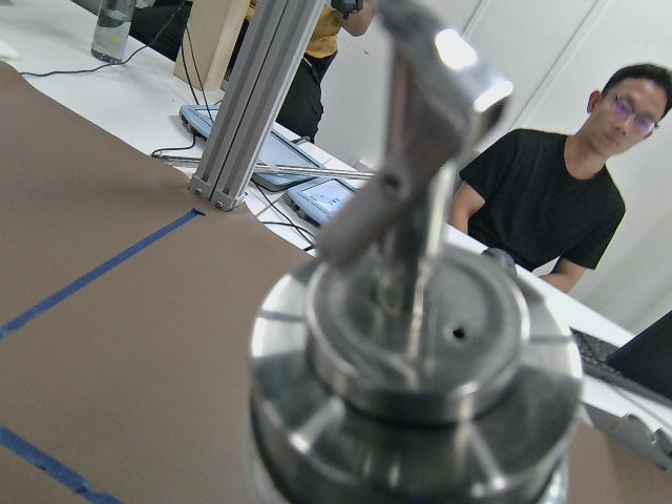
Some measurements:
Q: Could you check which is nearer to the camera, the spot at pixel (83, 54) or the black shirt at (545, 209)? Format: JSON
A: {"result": "spot at pixel (83, 54)"}
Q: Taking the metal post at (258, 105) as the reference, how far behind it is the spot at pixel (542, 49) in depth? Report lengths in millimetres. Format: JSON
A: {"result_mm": 1621}
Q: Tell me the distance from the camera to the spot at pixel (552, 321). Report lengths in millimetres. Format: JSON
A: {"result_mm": 155}
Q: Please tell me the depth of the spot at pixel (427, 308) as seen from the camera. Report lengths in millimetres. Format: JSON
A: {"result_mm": 150}
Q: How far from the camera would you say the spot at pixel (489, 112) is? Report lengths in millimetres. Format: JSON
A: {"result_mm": 105}
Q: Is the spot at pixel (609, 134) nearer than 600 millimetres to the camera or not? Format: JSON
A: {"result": false}
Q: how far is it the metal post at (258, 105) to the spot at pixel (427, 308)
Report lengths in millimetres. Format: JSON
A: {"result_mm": 476}
